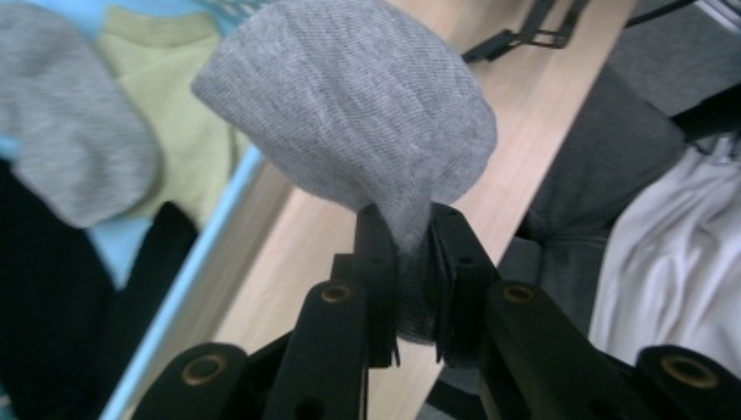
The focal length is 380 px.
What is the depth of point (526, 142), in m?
0.300
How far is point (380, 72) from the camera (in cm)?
9.5
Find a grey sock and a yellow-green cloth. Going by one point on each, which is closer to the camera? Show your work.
Grey sock: pixel (343, 86), depth ≈ 9.3 cm
Yellow-green cloth: pixel (156, 48), depth ≈ 24.2 cm
Compare the depths: 9.3 < 24.2
Answer: grey sock
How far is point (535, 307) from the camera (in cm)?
6.8
